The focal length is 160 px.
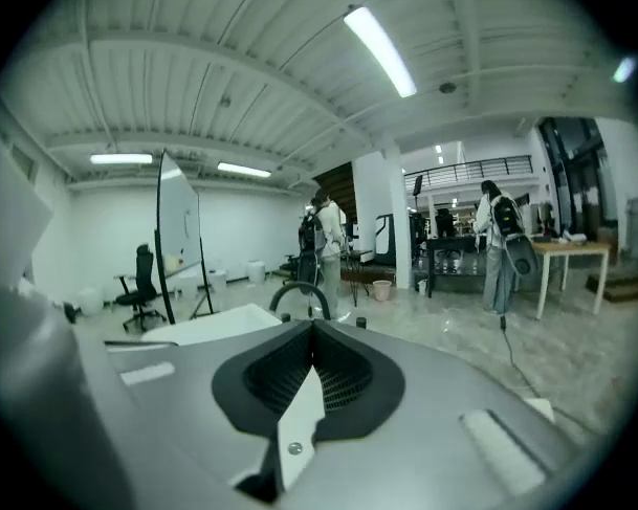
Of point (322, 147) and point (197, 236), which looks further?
point (322, 147)

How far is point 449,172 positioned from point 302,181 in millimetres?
6495

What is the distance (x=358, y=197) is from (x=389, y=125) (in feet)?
4.927

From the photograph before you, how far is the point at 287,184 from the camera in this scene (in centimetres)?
461.5

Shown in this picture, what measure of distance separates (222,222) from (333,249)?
3335 mm

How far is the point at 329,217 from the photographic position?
1.700 meters

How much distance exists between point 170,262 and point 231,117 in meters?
2.232

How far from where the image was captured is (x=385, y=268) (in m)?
2.936

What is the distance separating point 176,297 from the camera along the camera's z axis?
257.5 cm

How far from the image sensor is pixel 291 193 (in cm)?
468.7

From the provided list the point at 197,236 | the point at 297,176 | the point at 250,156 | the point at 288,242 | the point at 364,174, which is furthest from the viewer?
the point at 288,242

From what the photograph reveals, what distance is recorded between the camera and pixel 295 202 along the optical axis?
5.217m

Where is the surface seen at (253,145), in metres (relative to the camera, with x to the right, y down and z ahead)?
(-1.246, -2.074, 2.460)

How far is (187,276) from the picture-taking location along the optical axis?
8.800 feet

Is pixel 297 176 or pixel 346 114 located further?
pixel 297 176

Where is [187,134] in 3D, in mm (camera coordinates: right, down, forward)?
(-2141, -1928, 1674)

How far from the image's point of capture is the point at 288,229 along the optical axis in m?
5.100

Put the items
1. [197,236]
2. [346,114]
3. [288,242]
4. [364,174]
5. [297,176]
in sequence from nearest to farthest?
[197,236], [346,114], [364,174], [297,176], [288,242]

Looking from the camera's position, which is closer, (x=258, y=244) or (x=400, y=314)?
(x=400, y=314)

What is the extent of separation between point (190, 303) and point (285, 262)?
3.006 m

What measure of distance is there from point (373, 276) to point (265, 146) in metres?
3.305

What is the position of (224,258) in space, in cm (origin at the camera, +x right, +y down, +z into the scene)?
(-244.9, 10.4, 374.5)

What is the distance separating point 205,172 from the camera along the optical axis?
120.01 inches
